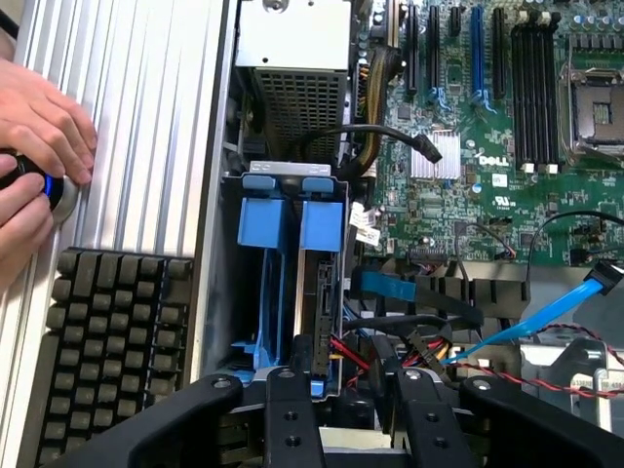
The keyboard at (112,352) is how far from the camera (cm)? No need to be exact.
~32 cm
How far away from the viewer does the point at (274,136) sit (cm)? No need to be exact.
~28 cm
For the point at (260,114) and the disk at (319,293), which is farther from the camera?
the point at (260,114)
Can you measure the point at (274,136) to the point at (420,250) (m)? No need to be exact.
~0.16 m
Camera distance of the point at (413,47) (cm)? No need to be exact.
~36 cm
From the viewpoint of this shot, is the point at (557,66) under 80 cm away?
yes
